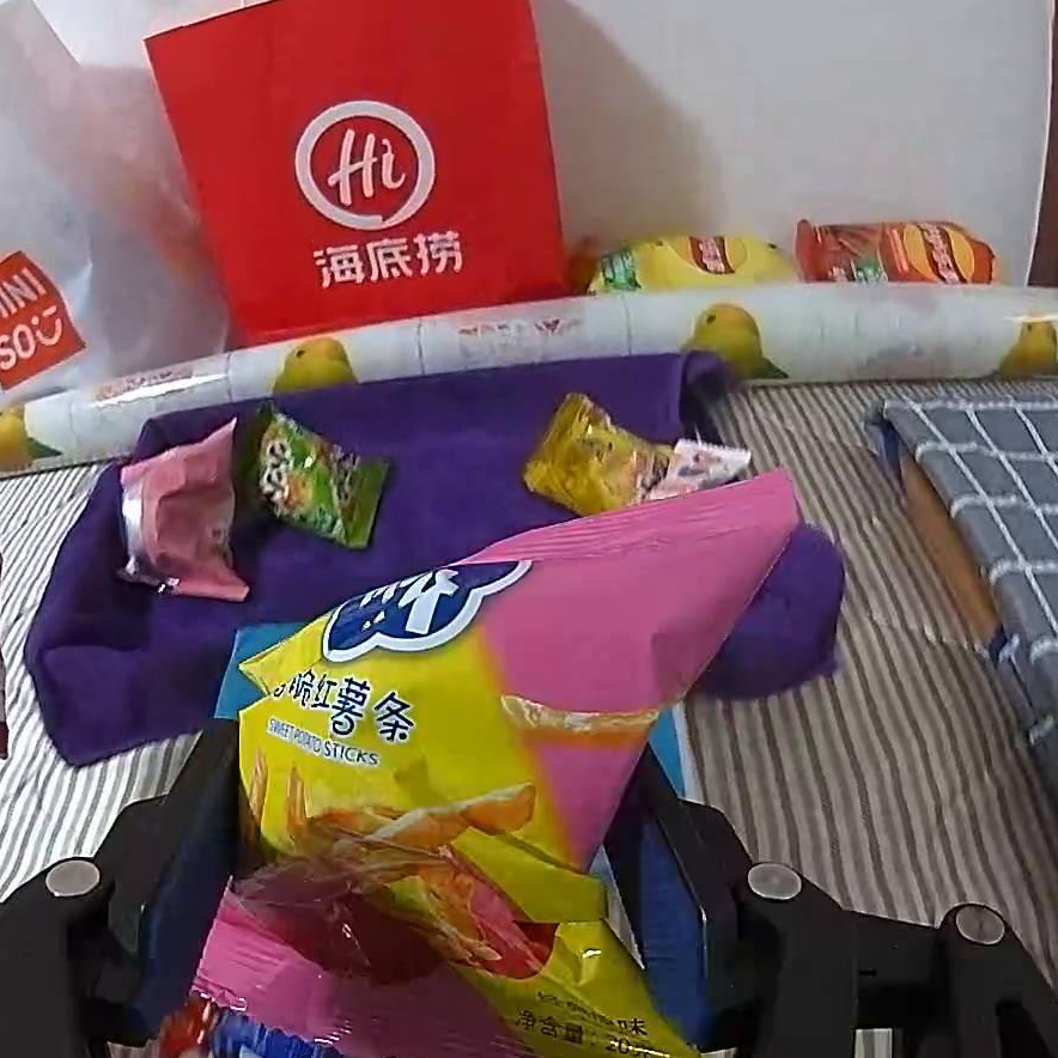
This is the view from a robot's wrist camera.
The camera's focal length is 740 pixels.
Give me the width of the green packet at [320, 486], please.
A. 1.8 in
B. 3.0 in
A.
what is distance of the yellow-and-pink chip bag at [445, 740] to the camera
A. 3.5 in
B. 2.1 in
A.
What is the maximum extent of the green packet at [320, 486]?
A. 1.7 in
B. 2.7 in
B.
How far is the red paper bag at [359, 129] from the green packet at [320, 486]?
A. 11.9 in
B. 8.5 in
B.
